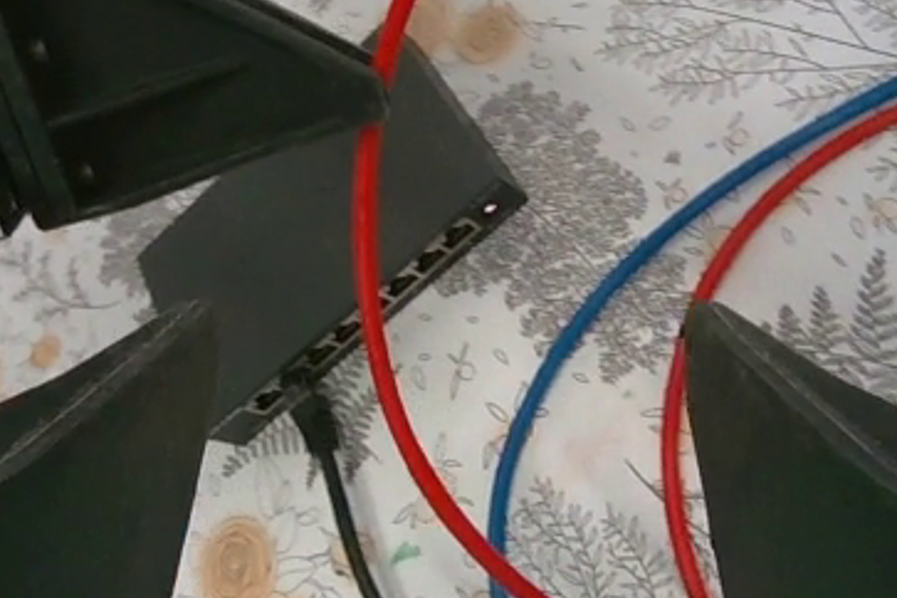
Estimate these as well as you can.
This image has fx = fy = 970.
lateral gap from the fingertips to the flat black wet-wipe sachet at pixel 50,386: flat black wet-wipe sachet not visible
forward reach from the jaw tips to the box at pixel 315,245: 15.2 centimeters
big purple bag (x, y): not in the image
